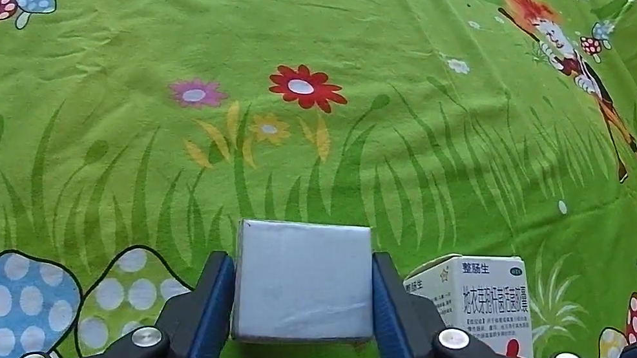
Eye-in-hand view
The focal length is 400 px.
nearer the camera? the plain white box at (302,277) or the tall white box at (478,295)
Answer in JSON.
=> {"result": "plain white box"}
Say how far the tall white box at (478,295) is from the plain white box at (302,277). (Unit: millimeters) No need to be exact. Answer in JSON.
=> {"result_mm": 74}
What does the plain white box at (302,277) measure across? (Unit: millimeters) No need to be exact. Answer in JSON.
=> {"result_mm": 38}
